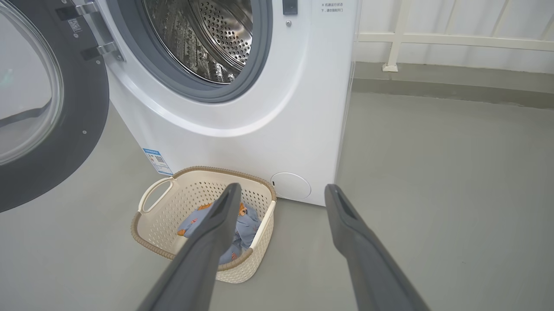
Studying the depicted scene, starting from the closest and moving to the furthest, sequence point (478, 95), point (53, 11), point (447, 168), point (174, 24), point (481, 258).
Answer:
1. point (53, 11)
2. point (481, 258)
3. point (174, 24)
4. point (447, 168)
5. point (478, 95)

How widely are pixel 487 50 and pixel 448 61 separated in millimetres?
147

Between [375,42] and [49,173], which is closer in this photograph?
[49,173]

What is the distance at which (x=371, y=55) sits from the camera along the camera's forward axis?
1018 mm

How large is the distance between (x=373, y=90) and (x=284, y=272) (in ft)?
2.808

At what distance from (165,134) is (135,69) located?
16.0 cm

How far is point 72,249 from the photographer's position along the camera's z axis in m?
0.532

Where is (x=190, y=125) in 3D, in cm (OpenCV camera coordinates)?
(-19.7, -7.0, 50.1)

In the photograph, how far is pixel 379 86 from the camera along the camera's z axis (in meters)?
0.944

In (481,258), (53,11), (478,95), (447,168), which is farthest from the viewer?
(478,95)

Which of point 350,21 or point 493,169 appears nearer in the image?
point 350,21

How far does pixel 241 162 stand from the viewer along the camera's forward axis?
51.7cm

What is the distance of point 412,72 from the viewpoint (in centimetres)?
96.2

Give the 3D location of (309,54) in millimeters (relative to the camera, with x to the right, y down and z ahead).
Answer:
(49, -145, 307)

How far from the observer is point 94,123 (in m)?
0.419

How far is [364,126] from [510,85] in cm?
62.9

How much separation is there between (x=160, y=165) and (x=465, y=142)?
0.957 meters

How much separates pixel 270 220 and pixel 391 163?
43.8 centimetres

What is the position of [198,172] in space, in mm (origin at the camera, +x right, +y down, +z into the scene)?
(-189, 43, 530)

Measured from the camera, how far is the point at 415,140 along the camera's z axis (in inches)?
27.69

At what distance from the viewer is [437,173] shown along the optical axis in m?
0.593

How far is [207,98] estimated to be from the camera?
1.452 feet

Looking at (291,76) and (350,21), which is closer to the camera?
(350,21)
